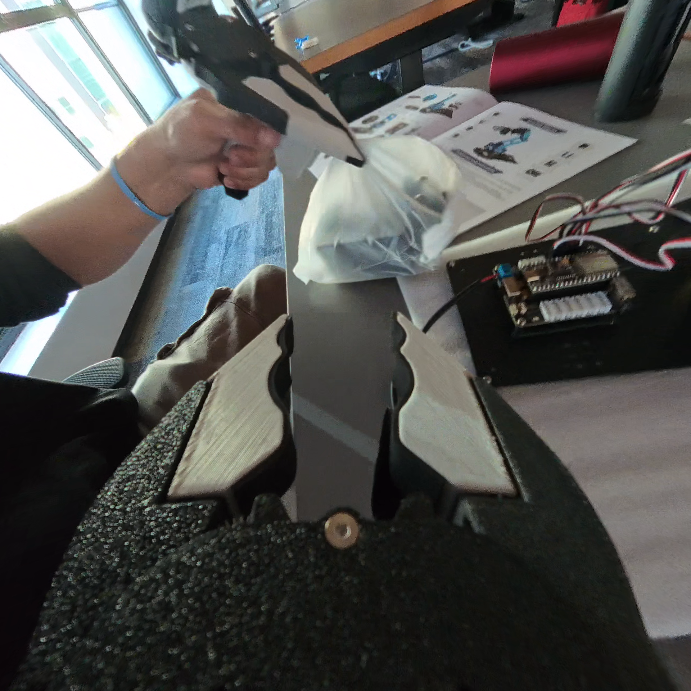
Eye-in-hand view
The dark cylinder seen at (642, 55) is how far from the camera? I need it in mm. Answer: Approximately 287 millimetres.
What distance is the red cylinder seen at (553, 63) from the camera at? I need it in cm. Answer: That's 39.0 centimetres.
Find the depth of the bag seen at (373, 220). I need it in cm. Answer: 24.4 centimetres from the camera.
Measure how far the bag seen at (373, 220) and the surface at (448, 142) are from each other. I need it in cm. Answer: Just about 27.1 centimetres.
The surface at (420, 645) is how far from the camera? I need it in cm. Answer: About 3.9 centimetres from the camera.
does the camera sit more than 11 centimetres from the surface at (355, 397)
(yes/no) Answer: yes
